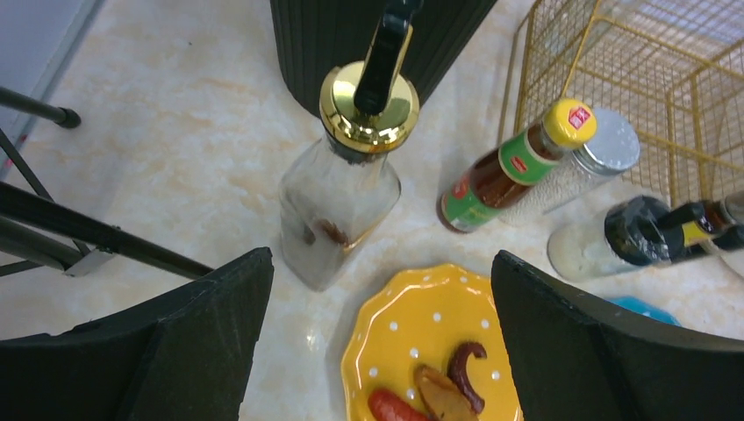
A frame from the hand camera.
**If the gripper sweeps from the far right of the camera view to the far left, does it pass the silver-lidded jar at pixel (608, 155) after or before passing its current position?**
before

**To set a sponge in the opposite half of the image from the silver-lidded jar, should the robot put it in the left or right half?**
left

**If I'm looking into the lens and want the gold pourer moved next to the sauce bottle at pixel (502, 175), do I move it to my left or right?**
left

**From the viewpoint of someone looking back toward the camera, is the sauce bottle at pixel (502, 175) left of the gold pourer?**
yes

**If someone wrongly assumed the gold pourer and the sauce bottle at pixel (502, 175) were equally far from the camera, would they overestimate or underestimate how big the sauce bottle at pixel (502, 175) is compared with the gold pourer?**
underestimate

